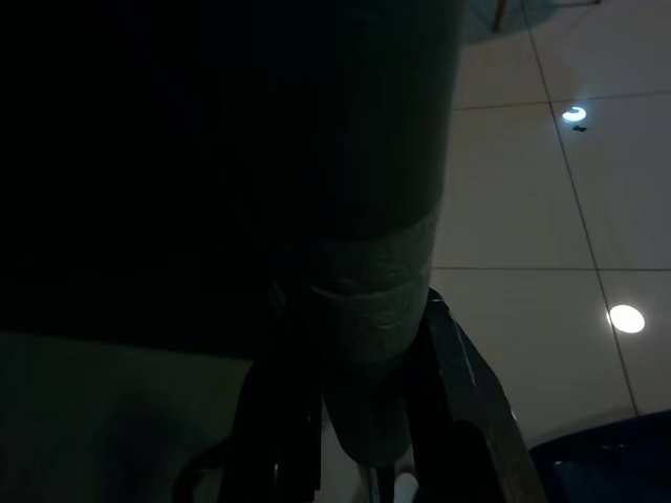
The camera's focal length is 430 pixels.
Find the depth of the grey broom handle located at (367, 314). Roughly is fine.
It's 6 centimeters away.
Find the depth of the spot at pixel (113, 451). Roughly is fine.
It's 81 centimeters away.
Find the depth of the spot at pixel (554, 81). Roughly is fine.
It's 110 centimeters away.
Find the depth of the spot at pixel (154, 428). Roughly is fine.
It's 81 centimeters away.
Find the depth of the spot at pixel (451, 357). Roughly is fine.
It's 7 centimeters away.
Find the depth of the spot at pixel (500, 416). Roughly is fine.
It's 6 centimeters away.
